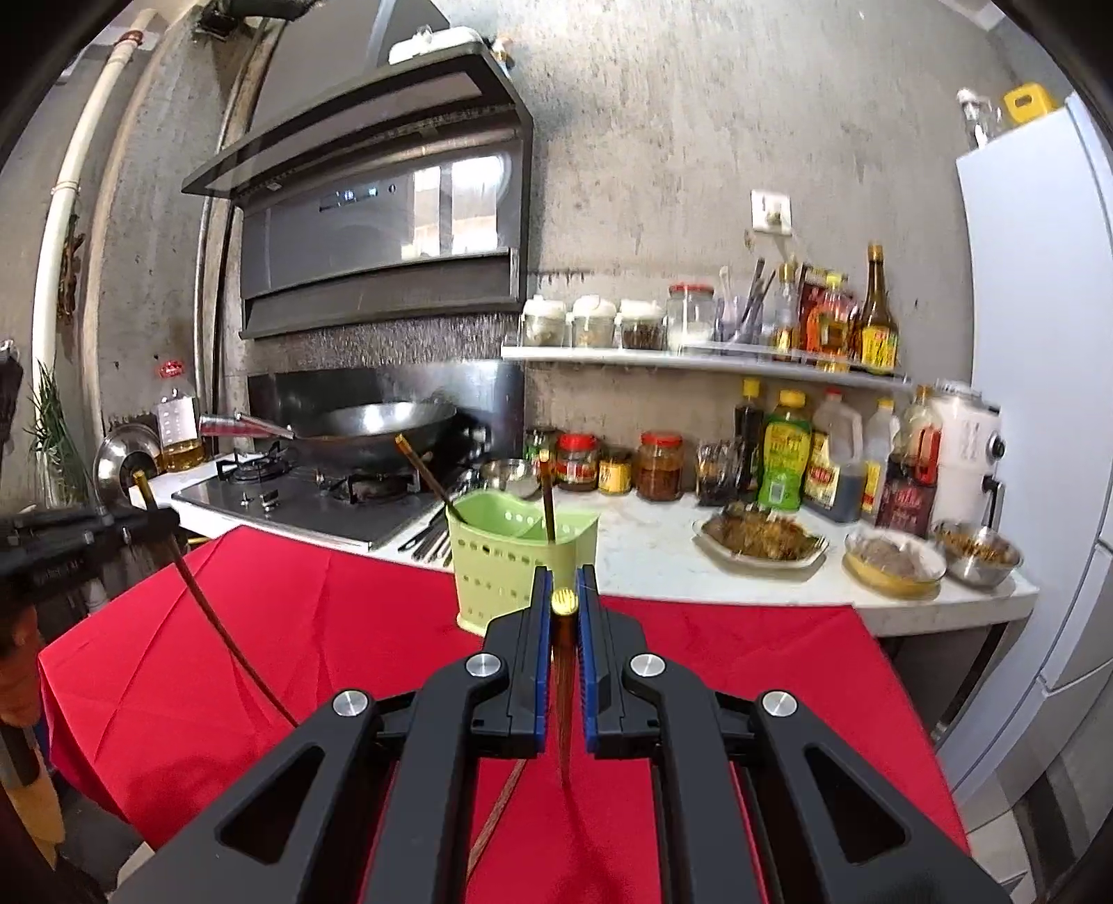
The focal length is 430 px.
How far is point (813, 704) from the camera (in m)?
0.310
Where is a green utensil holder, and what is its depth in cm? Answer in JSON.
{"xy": [499, 557], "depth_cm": 39.1}
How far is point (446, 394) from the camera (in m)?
0.957
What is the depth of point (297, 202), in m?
0.814
